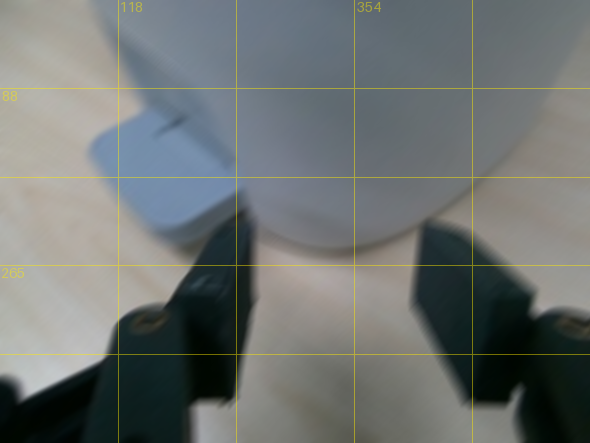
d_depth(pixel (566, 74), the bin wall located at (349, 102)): 4.5 inches
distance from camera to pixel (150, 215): 5.4 inches
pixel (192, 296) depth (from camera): 2.7 inches
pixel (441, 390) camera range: 4.9 inches
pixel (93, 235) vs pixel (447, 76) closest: Pixel (447, 76)
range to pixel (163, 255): 6.4 inches
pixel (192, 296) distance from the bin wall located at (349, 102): 2.4 inches
